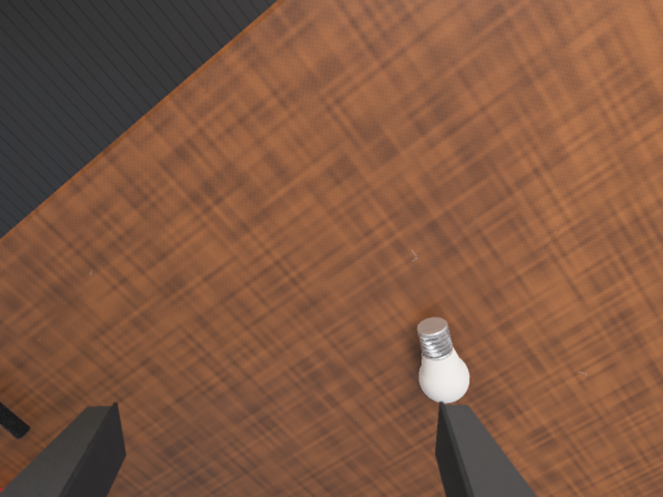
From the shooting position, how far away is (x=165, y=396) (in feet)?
0.891

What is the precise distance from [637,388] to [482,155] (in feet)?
0.481

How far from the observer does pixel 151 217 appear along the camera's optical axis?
0.767 feet

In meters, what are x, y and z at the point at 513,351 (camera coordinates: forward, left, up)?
(0.263, -0.086, -0.049)

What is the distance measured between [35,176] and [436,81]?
38.57 inches

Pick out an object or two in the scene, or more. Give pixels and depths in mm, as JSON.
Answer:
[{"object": "bulb", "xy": [440, 362], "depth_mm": 243}]

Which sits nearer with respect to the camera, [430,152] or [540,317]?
[430,152]

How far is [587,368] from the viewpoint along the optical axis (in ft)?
0.878

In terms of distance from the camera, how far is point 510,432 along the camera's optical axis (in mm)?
283

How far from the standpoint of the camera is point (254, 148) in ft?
0.729

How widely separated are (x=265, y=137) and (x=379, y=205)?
0.054 meters

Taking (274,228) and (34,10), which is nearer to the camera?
(274,228)

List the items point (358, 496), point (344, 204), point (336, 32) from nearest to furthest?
point (336, 32), point (344, 204), point (358, 496)

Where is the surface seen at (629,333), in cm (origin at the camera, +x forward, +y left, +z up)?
(26.0, -13.9, -4.0)

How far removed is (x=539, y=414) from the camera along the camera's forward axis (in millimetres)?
279

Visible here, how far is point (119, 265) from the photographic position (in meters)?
0.243

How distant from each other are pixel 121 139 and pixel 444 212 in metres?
0.134

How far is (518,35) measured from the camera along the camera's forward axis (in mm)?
206
